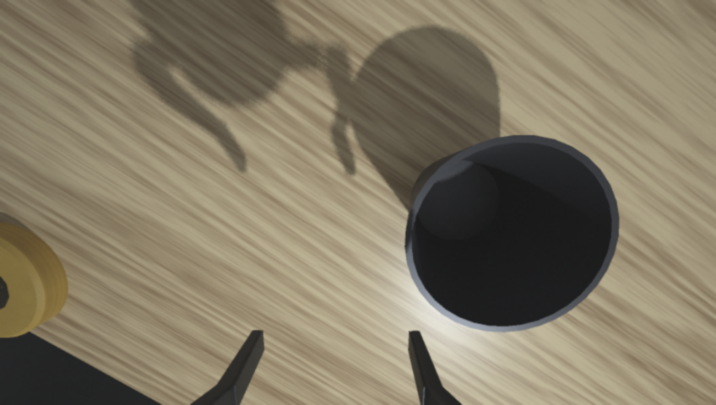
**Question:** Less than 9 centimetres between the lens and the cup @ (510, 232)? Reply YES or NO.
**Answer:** NO.

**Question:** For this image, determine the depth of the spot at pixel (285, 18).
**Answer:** Approximately 18.2 centimetres.

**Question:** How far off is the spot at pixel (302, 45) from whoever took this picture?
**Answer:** Approximately 18.5 centimetres.

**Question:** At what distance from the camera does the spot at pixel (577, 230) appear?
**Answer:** Approximately 13.8 centimetres.

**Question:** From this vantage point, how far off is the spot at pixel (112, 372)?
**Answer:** Approximately 25.1 centimetres.

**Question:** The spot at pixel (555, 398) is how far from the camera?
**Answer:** Approximately 23.7 centimetres.

